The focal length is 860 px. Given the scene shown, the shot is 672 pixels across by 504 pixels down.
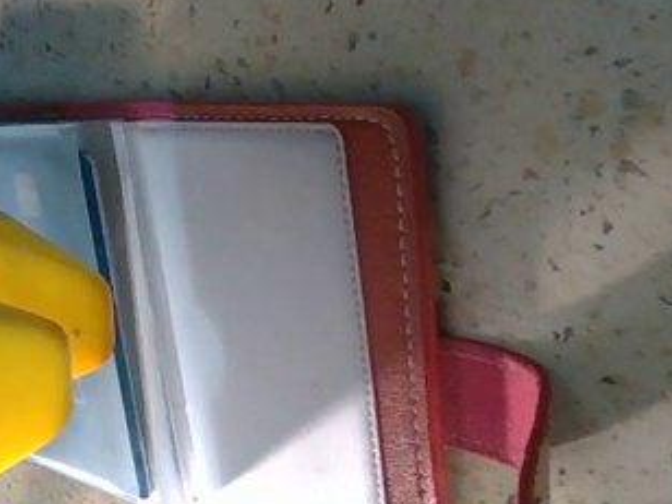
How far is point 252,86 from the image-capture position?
0.522 feet

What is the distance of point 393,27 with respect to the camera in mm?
136

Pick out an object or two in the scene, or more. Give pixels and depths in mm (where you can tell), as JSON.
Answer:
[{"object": "blue-and-white credit card", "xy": [40, 219]}, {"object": "card holder", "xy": [411, 315], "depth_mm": 140}]

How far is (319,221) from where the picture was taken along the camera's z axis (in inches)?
5.78

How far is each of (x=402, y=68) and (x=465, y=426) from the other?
0.061m

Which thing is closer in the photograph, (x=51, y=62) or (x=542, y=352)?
(x=542, y=352)

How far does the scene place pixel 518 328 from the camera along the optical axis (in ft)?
0.453

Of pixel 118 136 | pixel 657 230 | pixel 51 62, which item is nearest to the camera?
pixel 657 230

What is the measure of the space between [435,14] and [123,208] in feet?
0.271

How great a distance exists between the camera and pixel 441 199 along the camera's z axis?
14.0 centimetres

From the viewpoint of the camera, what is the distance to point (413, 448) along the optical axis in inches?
5.87

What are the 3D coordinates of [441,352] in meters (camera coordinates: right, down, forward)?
(0.018, 0.017, 0.147)

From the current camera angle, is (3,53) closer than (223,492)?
No

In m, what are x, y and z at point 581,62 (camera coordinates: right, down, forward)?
(0.034, -0.026, 0.118)

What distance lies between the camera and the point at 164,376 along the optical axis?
18.8cm

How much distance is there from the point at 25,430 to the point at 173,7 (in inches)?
3.62

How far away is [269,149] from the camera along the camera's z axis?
0.150 m

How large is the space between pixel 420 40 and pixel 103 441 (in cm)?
13.3
